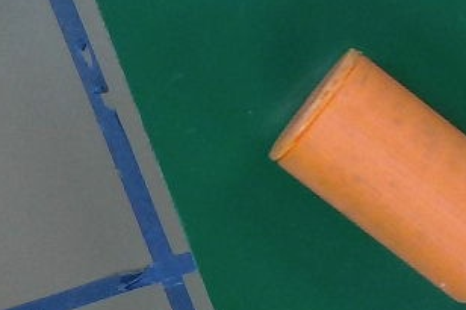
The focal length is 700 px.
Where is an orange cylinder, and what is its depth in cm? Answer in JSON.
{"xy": [365, 142], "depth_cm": 21.6}
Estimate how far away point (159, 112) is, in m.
0.25
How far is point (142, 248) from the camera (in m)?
0.32
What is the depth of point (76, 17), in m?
0.31
